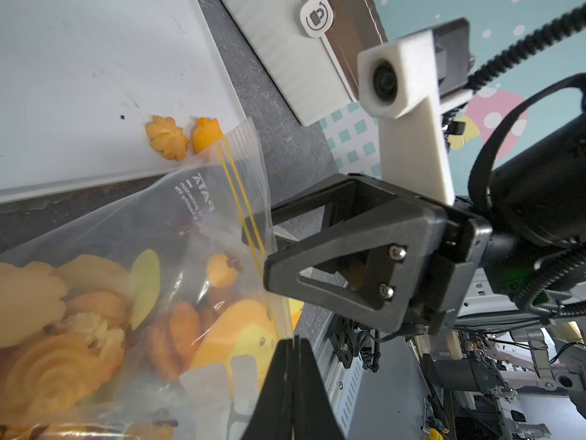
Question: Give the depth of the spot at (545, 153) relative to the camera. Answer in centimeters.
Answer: 12.5

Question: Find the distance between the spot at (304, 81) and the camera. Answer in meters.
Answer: 0.475

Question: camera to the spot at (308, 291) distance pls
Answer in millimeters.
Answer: 122

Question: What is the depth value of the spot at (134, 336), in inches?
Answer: 6.5

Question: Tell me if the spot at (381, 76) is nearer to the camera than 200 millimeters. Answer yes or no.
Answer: Yes.

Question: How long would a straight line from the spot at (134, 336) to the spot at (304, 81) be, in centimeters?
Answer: 46.9

